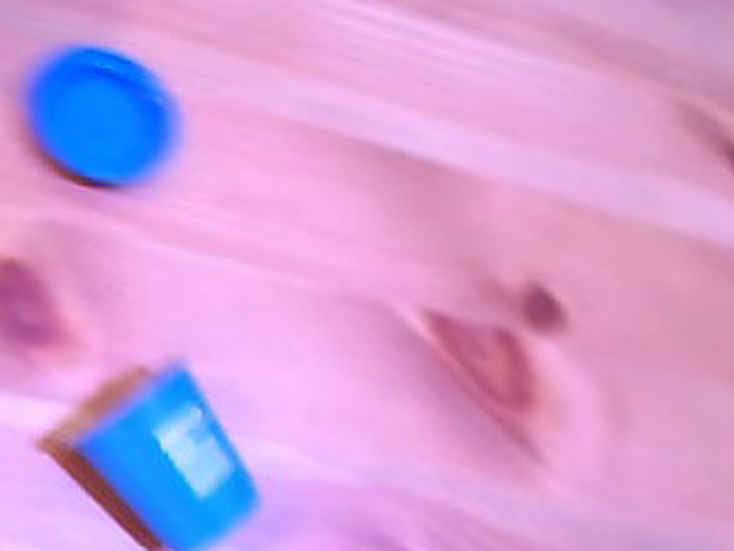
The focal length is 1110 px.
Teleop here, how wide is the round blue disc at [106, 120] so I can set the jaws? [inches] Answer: 1.4
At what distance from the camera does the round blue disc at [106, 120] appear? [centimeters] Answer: 28.1
